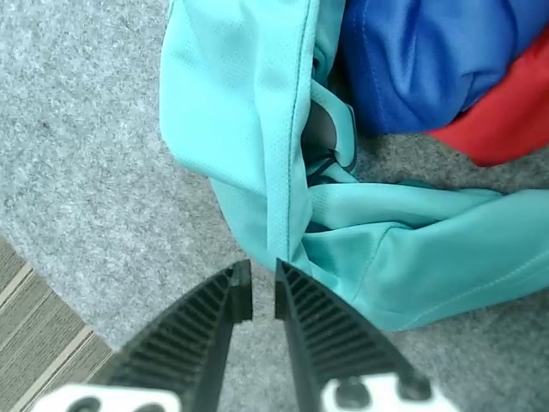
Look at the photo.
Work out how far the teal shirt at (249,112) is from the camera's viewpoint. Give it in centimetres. 15.8 centimeters
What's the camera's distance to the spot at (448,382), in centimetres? 20.3 centimeters
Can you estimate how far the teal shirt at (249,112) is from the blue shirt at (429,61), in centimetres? 7.4 centimeters
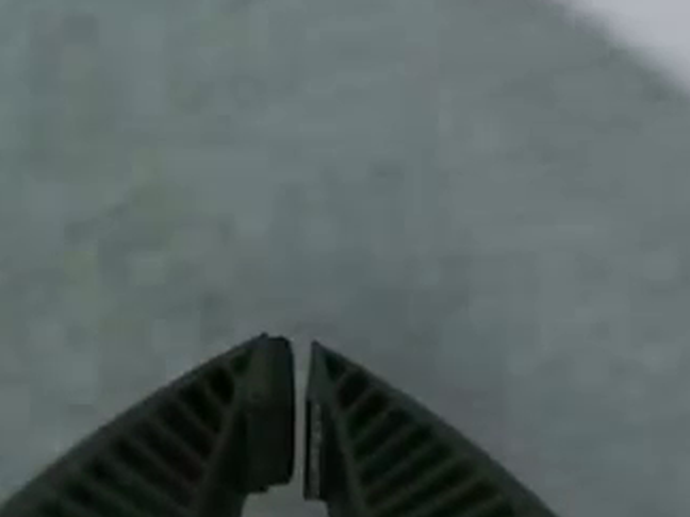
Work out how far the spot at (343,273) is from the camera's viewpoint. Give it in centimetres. 41.2 centimeters
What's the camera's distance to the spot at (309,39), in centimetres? 43.8 centimeters
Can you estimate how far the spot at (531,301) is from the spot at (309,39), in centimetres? 16.1 centimeters
